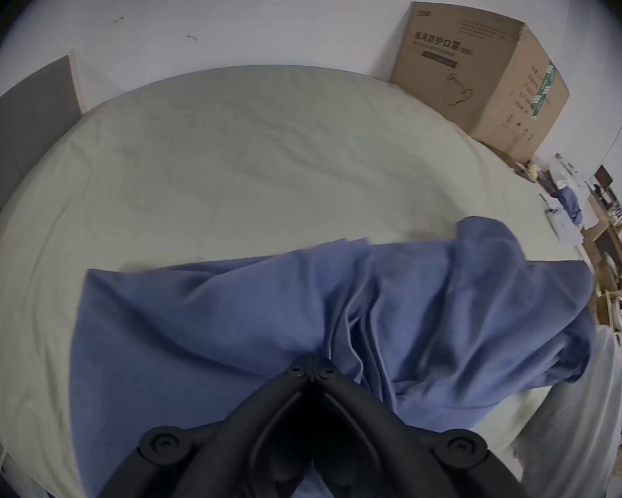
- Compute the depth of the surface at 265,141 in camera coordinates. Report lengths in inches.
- Somewhere near 9.9 in.
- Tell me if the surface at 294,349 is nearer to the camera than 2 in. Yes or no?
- no
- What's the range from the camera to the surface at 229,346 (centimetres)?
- Maybe 10.9 cm.
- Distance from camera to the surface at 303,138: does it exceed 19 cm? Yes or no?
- yes
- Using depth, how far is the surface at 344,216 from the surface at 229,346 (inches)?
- The distance is about 5.5 in.
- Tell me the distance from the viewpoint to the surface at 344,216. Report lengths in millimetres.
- Somewhere near 191 mm.
